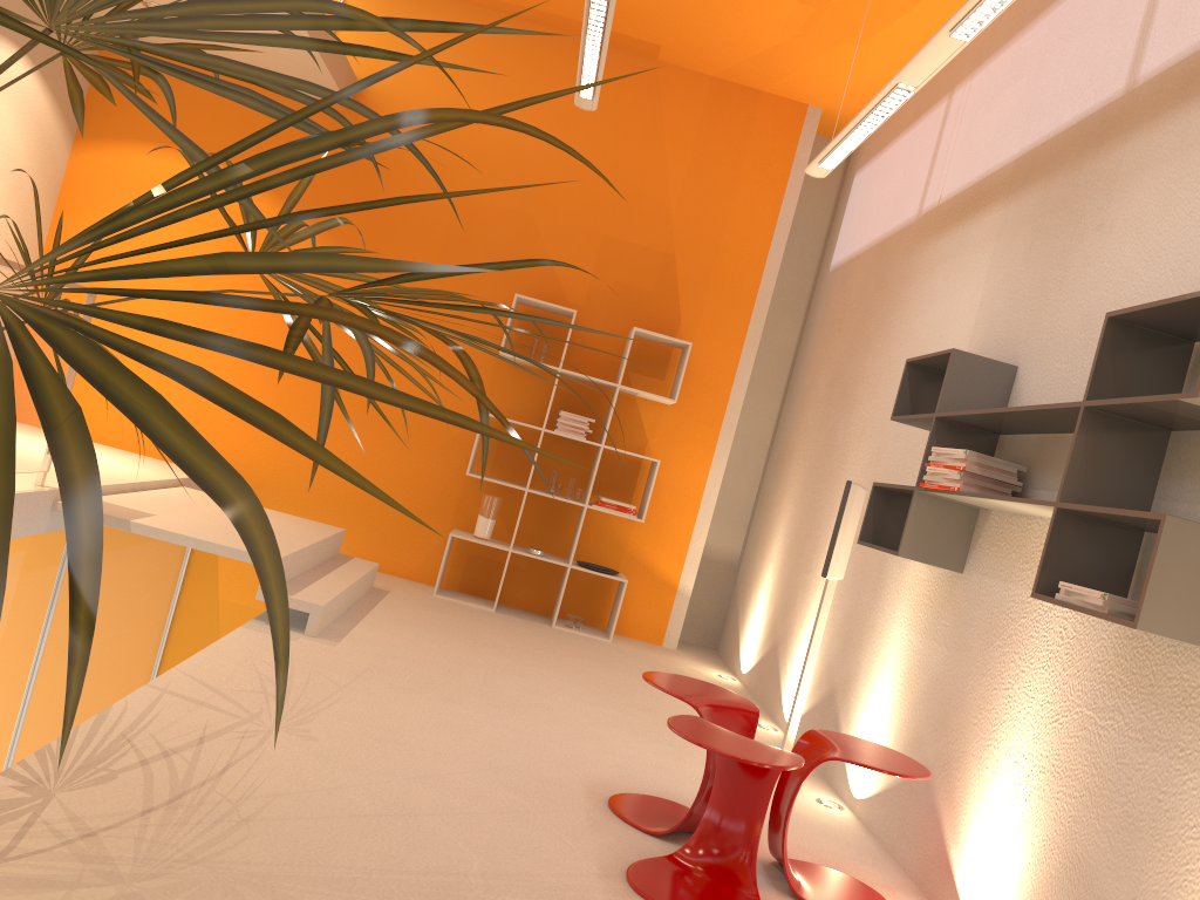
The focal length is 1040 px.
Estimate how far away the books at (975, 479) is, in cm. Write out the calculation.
Endpoints: (925, 474), (1013, 487)
Real span ≈ 30.5 cm
Span in pixels = √((1013 - 925)² + (487 - 474)²) = 89 px
Distance = focal length × real span / span in pixels = 1040 × 30.5 / 89 = 356.4 cm
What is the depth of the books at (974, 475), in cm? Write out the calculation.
Endpoints: (927, 465), (1021, 484)
Real span ≈ 33.1 cm
Span in pixels = √((1021 - 927)² + (484 - 465)²) = 96 px
Distance = focal length × real span / span in pixels = 1040 × 33.1 / 96 = 358.6 cm
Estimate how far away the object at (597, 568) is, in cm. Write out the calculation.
Endpoints: (576, 562), (618, 574)
Real span ≈ 29.0 cm
Span in pixels = √((618 - 576)² + (574 - 562)²) = 44 px
Distance = focal length × real span / span in pixels = 1040 × 29.0 / 44 = 685.5 cm
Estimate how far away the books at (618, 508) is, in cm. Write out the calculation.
Endpoints: (594, 502), (638, 511)
Real span ≈ 29.0 cm
Span in pixels = √((638 - 594)² + (511 - 502)²) = 45 px
Distance = focal length × real span / span in pixels = 1040 × 29.0 / 45 = 670.2 cm
